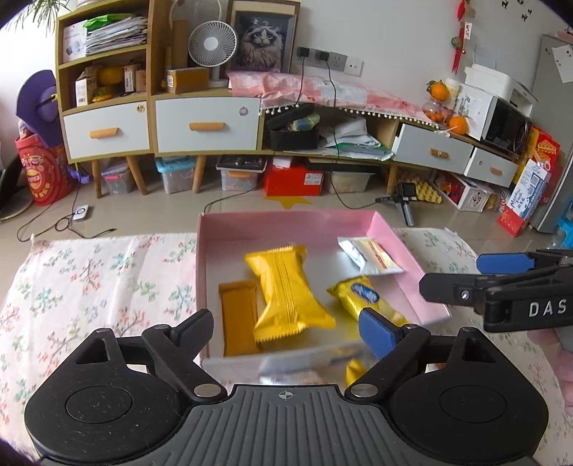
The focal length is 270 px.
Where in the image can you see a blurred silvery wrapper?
[279, 379]

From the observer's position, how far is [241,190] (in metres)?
1.06

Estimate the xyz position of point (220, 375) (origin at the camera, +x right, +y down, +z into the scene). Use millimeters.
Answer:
(-55, 105, 199)

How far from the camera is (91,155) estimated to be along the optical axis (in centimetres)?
77.0

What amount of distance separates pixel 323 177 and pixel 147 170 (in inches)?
28.79

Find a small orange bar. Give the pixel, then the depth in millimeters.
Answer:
[238,315], 254 millimeters

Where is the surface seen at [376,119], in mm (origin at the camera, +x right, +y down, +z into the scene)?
(392, -564, 1030)

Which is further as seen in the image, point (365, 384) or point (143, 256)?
point (143, 256)

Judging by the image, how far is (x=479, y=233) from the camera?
44.62 inches

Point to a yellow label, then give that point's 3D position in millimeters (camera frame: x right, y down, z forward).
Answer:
(372, 256), at (113, 12, 341)

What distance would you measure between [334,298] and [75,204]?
3.733ft

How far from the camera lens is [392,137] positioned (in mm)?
973

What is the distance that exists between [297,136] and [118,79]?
0.75 m

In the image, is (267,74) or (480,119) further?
(480,119)

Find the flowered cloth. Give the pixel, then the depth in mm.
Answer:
(90,287), 261 mm

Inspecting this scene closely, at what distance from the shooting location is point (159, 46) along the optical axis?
64.9 cm

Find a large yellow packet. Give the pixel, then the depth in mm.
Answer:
[287, 290], 245 mm

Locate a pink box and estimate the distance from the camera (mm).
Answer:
(390,246), 349 mm

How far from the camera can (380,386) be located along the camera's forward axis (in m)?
0.06

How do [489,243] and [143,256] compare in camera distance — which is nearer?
[143,256]

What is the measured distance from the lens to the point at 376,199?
1.11 meters

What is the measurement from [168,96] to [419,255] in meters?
0.85

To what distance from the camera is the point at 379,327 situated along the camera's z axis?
111 mm
